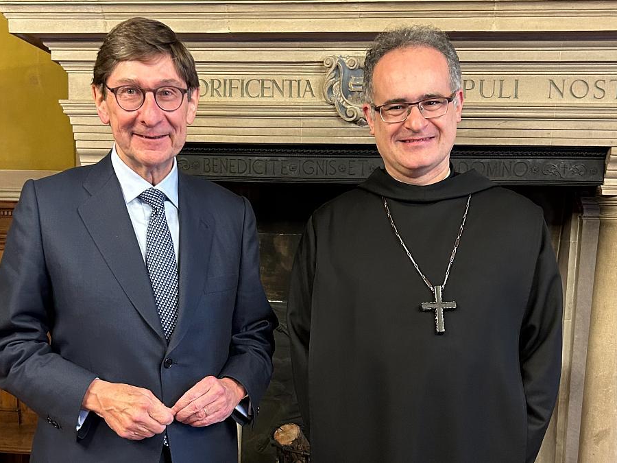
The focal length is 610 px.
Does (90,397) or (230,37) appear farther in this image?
(230,37)

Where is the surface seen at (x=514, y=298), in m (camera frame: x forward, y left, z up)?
(1.55, -0.52, -0.17)

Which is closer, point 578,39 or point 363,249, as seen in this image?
point 363,249

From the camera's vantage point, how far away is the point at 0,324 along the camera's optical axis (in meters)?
1.40

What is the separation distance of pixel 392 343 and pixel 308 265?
12.8 inches

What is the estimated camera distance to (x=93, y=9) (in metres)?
2.53

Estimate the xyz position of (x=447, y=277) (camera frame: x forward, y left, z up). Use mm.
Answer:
(1554, -353, -117)

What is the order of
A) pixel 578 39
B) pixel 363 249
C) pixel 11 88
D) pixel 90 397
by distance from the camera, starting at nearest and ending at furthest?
pixel 90 397 < pixel 363 249 < pixel 578 39 < pixel 11 88

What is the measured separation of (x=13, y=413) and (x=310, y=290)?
8.87 feet

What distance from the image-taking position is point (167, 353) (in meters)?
1.43

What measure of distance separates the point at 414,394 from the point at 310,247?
48cm

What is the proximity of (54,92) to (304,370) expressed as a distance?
247cm

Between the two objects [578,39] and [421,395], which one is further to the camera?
[578,39]

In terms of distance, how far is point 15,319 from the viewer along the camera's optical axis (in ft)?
4.56

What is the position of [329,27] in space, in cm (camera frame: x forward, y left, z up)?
(248, -8, 83)

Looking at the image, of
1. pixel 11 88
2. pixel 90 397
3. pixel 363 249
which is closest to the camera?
pixel 90 397

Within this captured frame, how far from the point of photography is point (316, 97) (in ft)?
8.58

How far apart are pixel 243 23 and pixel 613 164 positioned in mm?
1668

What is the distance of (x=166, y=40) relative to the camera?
1411 mm

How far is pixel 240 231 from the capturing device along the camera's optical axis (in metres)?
1.64

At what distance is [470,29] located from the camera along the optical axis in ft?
7.99

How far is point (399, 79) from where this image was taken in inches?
57.3

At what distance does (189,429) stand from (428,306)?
657mm
